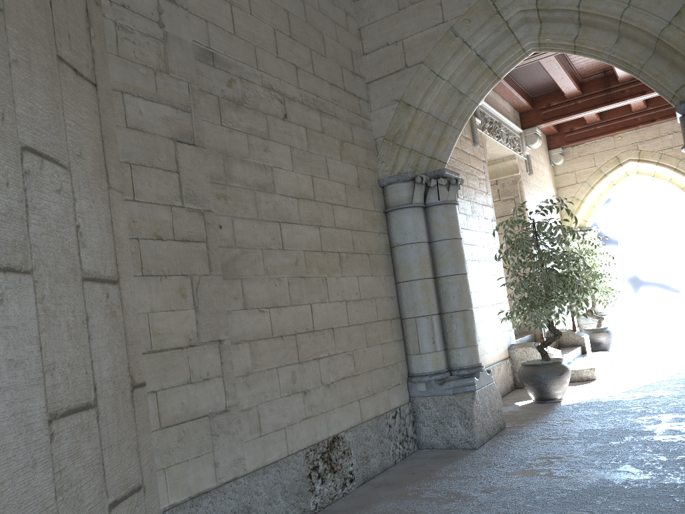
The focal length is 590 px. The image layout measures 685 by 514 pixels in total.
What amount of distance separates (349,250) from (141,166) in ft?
4.77

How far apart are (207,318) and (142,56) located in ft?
3.41

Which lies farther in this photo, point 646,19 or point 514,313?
point 514,313

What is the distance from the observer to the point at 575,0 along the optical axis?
3.20 meters

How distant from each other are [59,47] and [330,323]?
5.91 ft

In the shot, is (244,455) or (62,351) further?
(244,455)

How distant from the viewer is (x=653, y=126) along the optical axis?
26.8 ft

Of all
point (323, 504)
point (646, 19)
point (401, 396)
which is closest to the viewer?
point (323, 504)

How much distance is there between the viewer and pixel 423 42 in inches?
145

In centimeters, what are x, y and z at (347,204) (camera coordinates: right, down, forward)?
(3, -47, 345)

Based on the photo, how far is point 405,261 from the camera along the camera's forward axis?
3738mm

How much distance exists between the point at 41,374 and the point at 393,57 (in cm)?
306

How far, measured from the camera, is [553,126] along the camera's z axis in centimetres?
840

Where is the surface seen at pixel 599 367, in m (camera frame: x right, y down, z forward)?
(2.49, 0.80, 5.73)

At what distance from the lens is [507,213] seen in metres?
7.19

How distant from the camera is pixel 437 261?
12.5 feet

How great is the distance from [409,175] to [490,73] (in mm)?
781

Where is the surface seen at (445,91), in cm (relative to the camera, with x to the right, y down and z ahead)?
(64, -120, 368)

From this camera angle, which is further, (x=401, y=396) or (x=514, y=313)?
(x=514, y=313)

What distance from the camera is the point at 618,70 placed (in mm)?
6476

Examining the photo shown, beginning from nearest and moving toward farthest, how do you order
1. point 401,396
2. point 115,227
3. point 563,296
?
point 115,227
point 401,396
point 563,296

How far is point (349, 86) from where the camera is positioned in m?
3.69

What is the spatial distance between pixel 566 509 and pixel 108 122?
7.43 ft
